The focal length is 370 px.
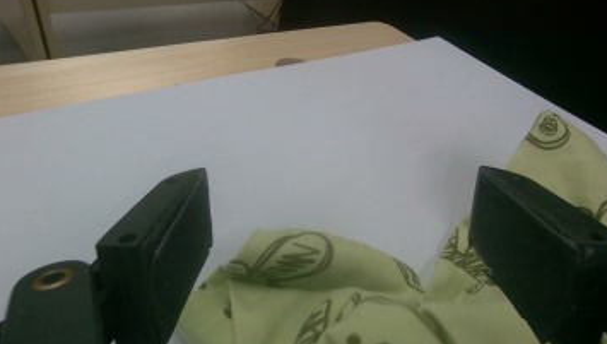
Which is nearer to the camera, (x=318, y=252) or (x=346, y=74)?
(x=318, y=252)

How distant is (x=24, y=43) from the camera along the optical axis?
115.1 centimetres

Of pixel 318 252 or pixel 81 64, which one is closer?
pixel 318 252

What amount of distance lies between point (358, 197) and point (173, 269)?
190 mm

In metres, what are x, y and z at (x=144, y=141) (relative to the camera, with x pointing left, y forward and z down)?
(0.106, 0.248, -0.021)

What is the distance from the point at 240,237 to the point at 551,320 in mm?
164

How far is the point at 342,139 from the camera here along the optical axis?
29.9 centimetres

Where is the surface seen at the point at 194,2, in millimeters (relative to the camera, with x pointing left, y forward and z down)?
(422, 1417, -653)

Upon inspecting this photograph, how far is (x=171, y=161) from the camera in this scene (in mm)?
240

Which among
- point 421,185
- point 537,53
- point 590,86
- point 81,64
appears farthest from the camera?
point 537,53

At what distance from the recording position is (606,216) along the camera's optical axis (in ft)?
0.722

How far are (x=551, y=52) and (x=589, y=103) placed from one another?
0.137 metres

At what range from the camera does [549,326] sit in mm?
70

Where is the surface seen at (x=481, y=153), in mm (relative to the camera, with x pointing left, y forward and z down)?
(-159, 331, -17)

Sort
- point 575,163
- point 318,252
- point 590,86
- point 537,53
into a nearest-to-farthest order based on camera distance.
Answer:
point 318,252 < point 575,163 < point 590,86 < point 537,53

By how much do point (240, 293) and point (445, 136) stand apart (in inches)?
9.62

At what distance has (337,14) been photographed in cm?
133.4

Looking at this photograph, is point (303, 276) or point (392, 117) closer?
point (303, 276)

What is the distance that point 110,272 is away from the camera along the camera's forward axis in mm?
66

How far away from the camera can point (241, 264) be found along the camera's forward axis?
0.178 meters

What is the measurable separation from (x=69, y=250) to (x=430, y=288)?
19.0 cm

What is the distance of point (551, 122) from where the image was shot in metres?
0.242

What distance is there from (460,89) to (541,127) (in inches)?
7.34
